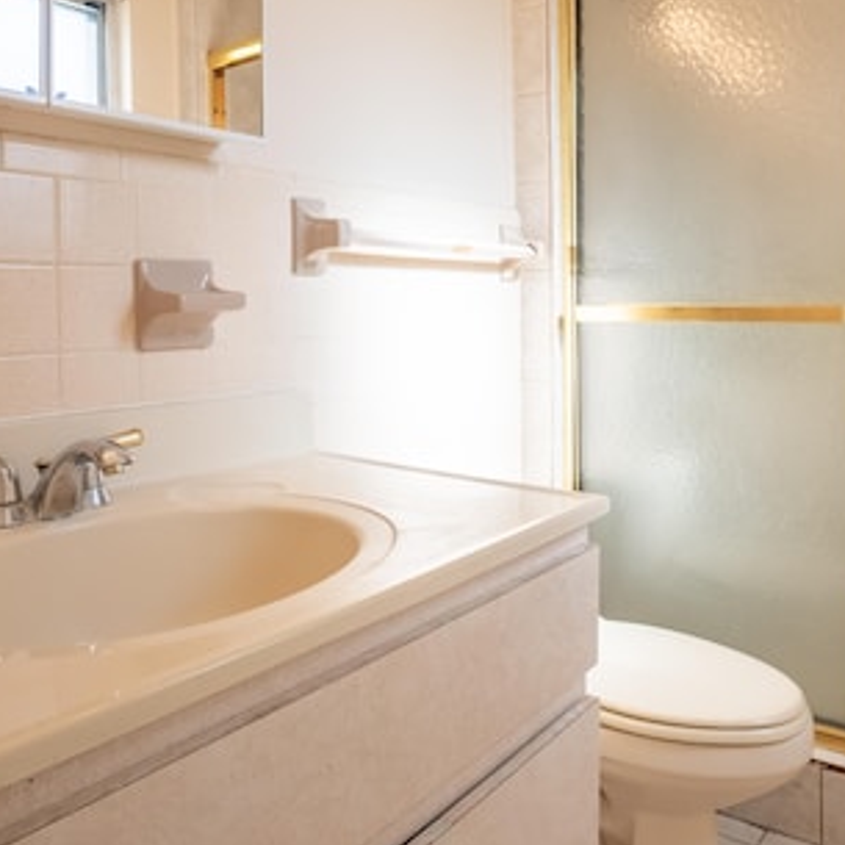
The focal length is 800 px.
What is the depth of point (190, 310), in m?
1.05
